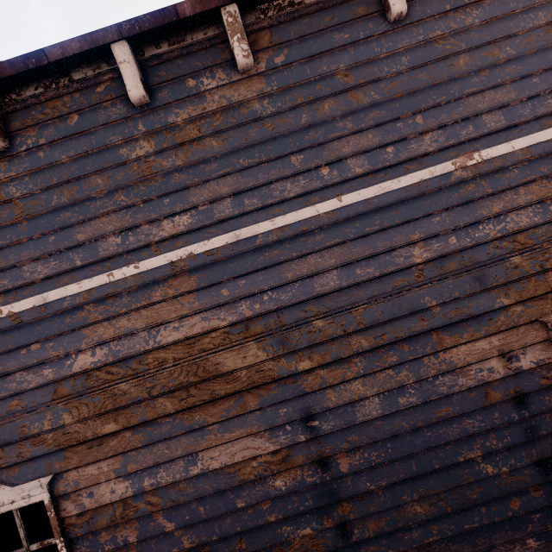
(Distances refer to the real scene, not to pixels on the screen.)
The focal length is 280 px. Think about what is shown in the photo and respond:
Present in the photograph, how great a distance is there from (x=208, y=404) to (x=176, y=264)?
4.65 ft

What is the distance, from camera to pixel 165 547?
268 cm

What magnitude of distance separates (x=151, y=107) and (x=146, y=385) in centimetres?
275

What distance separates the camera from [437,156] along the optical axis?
2.71 meters

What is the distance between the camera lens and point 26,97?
2764 millimetres

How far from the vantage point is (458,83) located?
107 inches

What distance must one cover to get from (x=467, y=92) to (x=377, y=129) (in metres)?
0.94

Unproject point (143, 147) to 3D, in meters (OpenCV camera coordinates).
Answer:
(-1.32, -1.28, 2.75)

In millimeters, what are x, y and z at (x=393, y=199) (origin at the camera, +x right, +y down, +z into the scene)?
(1153, -748, 2703)

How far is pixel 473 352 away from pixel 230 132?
3.21 metres

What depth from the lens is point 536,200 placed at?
268 centimetres

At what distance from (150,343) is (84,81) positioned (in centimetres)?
270

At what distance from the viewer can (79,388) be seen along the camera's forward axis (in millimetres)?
2729

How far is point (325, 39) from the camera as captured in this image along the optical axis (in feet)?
9.02

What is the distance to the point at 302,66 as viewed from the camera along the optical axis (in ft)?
9.02

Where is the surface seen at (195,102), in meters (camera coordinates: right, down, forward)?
(-0.81, -1.74, 2.76)

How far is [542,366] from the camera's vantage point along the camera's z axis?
2.67 metres

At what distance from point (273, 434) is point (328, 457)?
57 centimetres
